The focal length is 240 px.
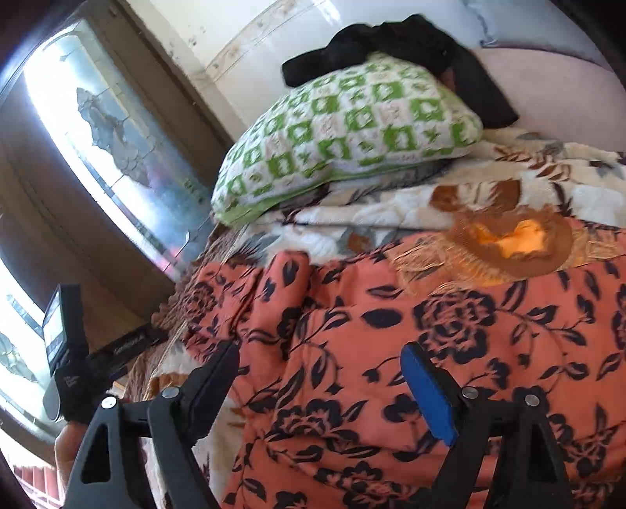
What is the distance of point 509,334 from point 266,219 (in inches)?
15.19

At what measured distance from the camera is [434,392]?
7.2 cm

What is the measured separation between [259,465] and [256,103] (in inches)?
44.14

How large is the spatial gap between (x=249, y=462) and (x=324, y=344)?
10.6 centimetres

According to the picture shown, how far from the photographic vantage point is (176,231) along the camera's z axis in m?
0.776

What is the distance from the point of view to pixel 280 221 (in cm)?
37.2

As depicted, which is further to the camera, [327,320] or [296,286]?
[296,286]

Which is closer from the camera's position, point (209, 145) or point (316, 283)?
point (316, 283)

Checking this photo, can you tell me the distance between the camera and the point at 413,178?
0.269m

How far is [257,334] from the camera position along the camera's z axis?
192 millimetres

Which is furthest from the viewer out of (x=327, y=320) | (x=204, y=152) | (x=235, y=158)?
(x=204, y=152)

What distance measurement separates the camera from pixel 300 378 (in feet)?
0.505

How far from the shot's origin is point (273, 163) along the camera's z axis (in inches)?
12.93

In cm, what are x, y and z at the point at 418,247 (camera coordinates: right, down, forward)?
(8.1, -2.3, 18.0)

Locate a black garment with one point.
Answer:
[395, 43]

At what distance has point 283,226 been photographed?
359mm

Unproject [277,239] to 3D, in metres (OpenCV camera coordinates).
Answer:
(-0.058, -0.054, 0.343)

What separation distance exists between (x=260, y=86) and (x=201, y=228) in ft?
2.076
